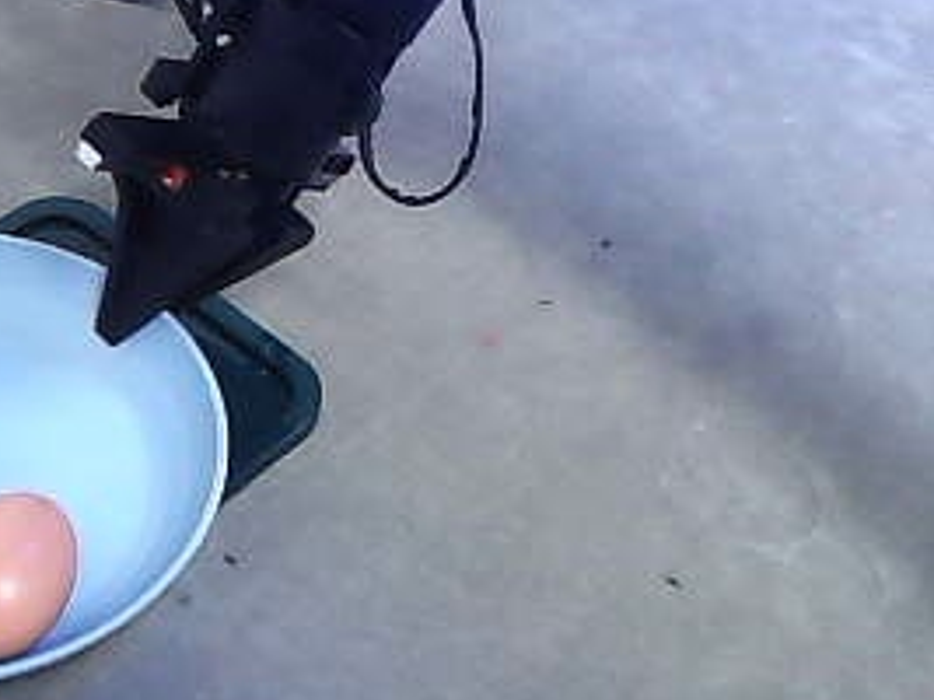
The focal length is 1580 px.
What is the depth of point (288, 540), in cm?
59.2
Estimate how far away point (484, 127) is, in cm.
77.4
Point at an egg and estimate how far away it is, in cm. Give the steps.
Location: (5, 572)
Endpoints: (3, 495), (3, 659)
Apparent size = 659 - 495 = 164 px
Actual size ~ 5.9 cm
Depth = focal length * actual size / apparent size = 1580 * 5.9 / 164 = 56.8 cm
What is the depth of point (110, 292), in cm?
59.9
